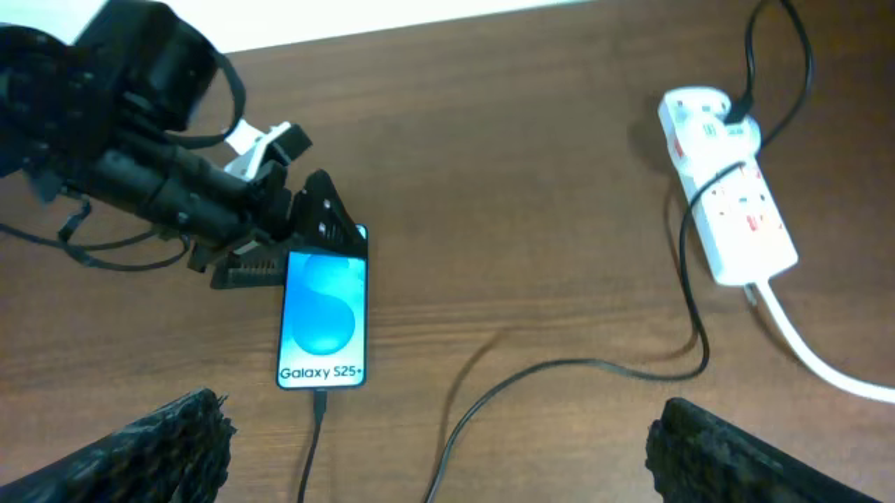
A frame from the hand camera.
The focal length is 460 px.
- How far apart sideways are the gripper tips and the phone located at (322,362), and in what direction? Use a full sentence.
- The side-to-side move that centers the gripper on the phone is 4.2 inches left.
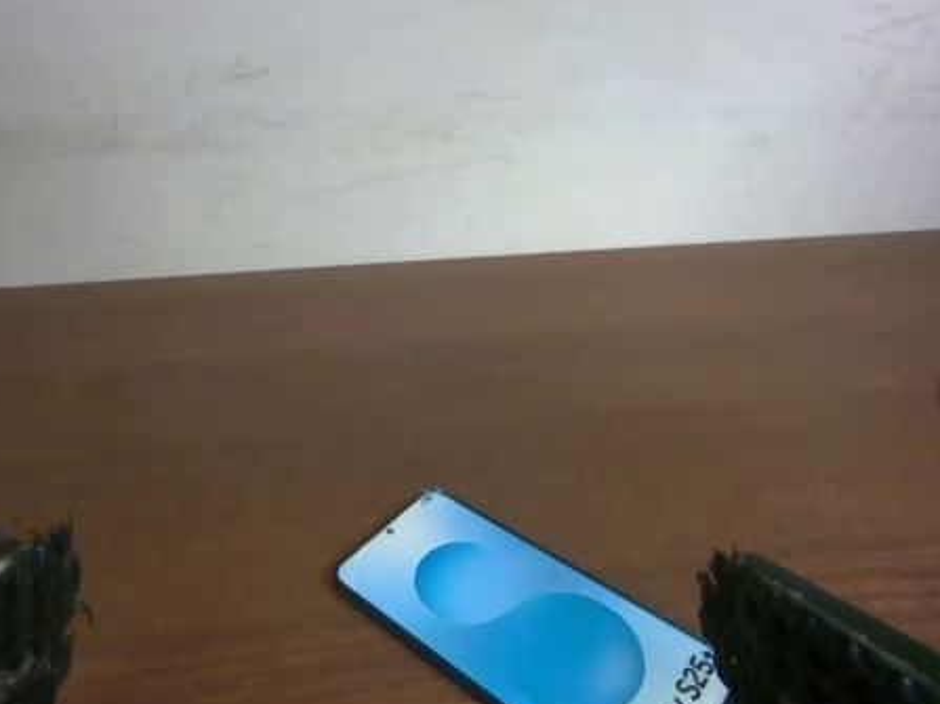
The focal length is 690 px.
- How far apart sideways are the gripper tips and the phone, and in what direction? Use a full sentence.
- The side-to-side move that centers the gripper on the phone is 2.3 inches right.
